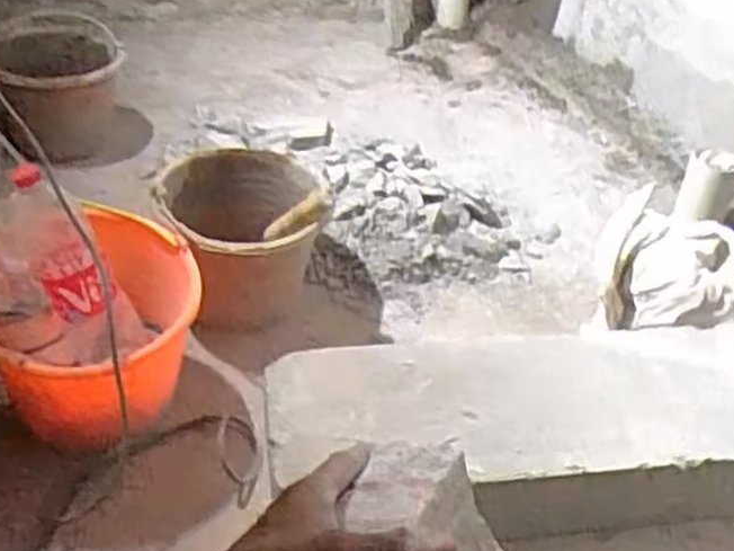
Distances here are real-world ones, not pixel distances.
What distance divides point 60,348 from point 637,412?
2.229 ft

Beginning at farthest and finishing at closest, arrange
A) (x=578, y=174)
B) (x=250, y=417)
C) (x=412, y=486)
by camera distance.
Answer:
(x=578, y=174) > (x=250, y=417) > (x=412, y=486)

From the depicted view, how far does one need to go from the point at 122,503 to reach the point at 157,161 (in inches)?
29.84

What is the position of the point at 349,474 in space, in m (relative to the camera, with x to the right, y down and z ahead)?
(-0.010, 0.119, 0.532)

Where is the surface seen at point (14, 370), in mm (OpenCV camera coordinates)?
(-401, 107, 1005)

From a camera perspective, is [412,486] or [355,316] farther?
[355,316]

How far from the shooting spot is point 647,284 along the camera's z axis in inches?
45.27

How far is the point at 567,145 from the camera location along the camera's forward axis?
79.34 inches

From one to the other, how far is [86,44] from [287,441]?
1283 mm

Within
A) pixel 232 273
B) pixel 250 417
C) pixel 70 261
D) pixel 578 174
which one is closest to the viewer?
pixel 70 261

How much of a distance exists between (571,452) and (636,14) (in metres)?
1.351

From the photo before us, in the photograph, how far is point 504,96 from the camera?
215.1cm

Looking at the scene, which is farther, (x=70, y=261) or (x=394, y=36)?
(x=394, y=36)

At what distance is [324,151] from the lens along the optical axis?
1.739m

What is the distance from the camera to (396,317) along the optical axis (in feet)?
4.594

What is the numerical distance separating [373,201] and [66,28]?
76.9 centimetres

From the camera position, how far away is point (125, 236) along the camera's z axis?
1164 mm

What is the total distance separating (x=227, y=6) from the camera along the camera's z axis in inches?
86.60

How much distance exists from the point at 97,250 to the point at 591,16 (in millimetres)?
1380

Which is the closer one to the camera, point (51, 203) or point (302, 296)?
point (51, 203)

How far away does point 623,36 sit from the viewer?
6.226ft

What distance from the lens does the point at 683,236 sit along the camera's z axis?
1134 millimetres

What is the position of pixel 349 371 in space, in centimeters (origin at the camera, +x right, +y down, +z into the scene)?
(-1.7, 9.1, 84.9)
